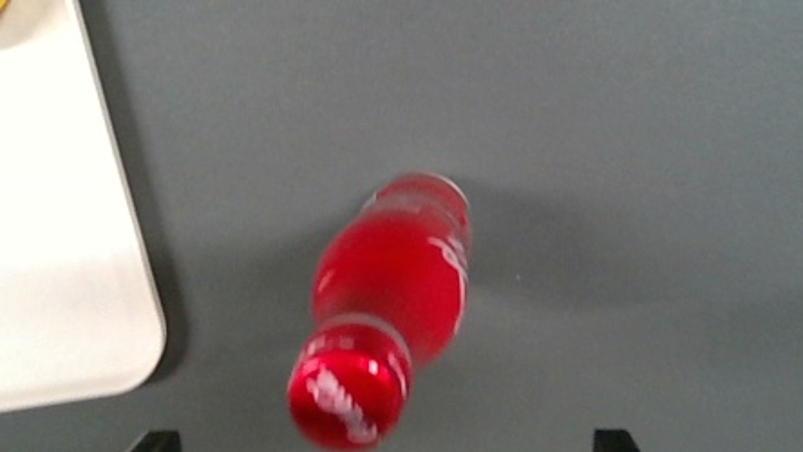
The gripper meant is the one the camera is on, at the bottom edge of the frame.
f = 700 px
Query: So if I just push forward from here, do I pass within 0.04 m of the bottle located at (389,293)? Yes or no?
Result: Yes.
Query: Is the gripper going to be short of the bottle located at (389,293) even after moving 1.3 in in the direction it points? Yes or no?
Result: Yes.
